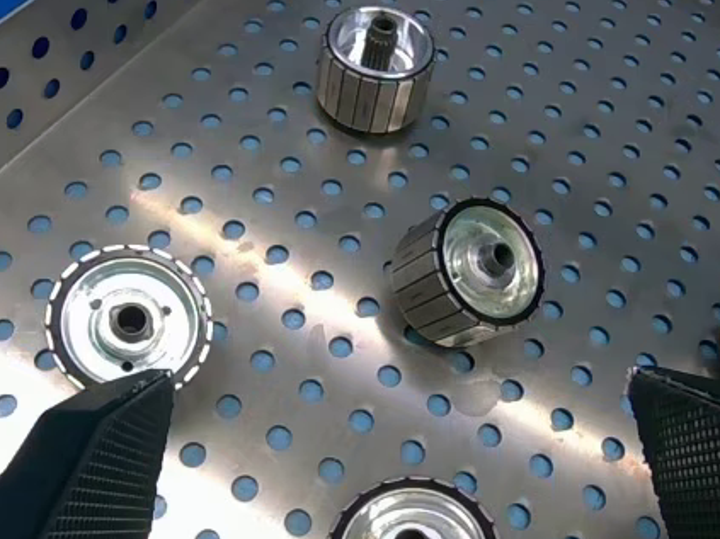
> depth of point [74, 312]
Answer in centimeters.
16.4 cm
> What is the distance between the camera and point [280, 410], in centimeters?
18.7 cm
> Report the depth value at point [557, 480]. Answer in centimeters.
19.0 cm
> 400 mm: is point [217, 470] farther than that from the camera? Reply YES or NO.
NO
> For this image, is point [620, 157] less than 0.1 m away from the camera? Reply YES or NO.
NO
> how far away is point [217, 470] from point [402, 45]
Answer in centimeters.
15.4 cm
